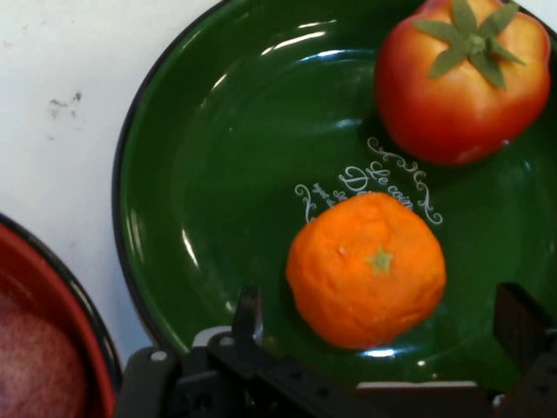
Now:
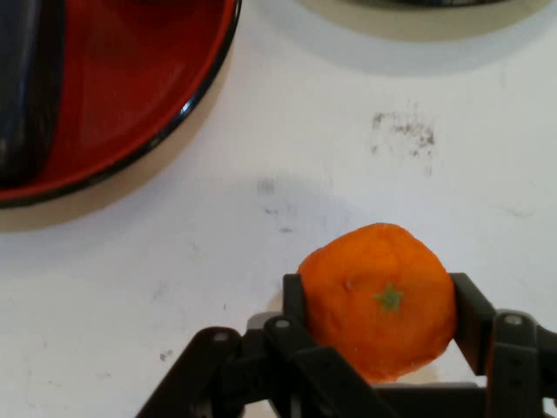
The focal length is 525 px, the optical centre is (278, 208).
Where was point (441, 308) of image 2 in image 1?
moved
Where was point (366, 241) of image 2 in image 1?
moved
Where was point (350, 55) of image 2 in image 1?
out of view
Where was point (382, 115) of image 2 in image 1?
out of view
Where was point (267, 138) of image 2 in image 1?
out of view
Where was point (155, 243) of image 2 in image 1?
out of view
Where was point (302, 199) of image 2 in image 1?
out of view
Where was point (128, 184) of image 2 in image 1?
out of view
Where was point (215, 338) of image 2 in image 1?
on the gripper
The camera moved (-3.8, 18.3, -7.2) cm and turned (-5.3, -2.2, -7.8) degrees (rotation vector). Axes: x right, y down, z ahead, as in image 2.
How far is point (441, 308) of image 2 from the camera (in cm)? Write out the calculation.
Same point in image 1: it moved, so can't triangulate
Depth ≈ 16.1 cm
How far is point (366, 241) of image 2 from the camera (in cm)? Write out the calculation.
Same point in image 1: it moved, so can't triangulate
Depth ≈ 17.8 cm
